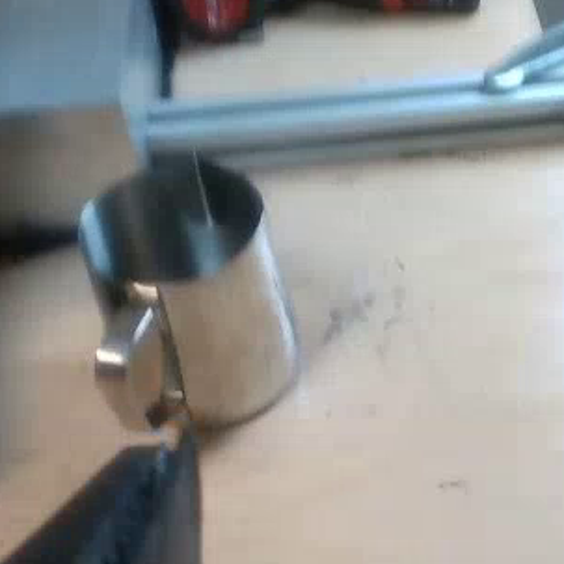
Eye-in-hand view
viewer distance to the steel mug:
48.3 cm.
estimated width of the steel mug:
7.0 cm.
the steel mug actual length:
10.9 cm.
